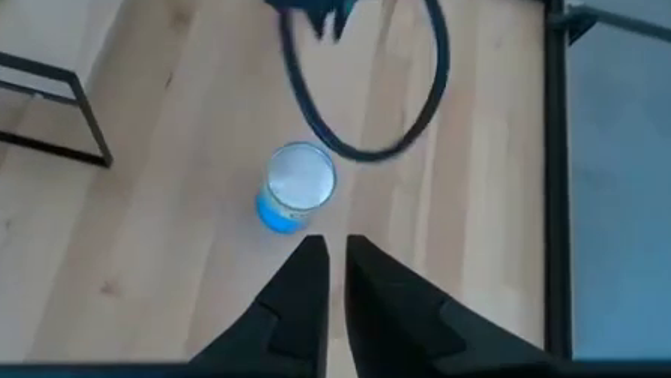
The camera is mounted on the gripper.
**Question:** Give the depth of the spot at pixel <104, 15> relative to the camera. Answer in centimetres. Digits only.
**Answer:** 40.3

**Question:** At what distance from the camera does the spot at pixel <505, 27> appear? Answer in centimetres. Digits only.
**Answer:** 71.6

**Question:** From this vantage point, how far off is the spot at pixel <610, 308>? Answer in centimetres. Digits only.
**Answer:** 162.1

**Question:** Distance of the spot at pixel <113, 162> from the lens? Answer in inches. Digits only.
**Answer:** 20.1

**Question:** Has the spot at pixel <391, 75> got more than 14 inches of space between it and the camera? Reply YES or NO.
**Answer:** YES.

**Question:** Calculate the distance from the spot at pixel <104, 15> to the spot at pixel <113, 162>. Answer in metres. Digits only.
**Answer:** 0.170

